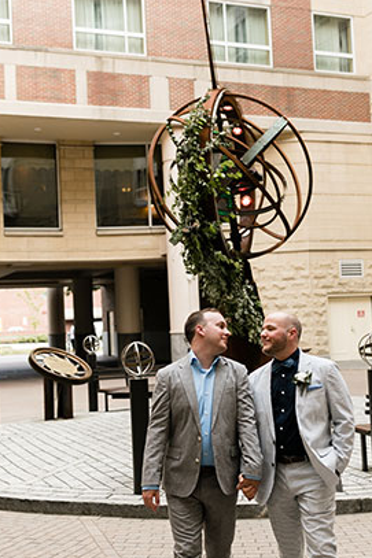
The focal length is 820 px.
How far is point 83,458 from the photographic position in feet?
34.2

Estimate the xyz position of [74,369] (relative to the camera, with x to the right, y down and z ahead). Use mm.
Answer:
(-2107, 1718, 15544)

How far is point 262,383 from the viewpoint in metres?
4.52

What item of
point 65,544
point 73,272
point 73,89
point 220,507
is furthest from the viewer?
point 73,272

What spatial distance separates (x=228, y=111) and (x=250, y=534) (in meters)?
6.47

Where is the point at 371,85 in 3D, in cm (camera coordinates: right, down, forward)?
(673, -702, 2970)

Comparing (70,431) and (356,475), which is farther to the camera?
(70,431)

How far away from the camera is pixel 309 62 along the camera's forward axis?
29.1 meters

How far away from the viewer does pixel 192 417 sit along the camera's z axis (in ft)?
14.2

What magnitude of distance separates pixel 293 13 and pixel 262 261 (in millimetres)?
9116

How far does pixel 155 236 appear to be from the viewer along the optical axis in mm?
28144

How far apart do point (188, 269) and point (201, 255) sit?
34 cm

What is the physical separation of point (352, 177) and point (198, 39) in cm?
724

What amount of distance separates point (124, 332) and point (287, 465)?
27563 millimetres

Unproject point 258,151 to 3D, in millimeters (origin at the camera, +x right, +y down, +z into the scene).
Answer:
(953, -1671, 10729)

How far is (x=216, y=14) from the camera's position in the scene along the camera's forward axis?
2837 centimetres

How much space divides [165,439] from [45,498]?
424 cm

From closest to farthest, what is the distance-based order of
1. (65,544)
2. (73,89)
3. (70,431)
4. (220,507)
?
(220,507) < (65,544) < (70,431) < (73,89)

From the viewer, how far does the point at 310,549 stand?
423 centimetres

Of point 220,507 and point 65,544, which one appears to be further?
point 65,544

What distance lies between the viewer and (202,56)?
2739 cm

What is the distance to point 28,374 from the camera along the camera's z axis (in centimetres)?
3074

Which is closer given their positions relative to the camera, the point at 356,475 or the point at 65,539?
the point at 65,539
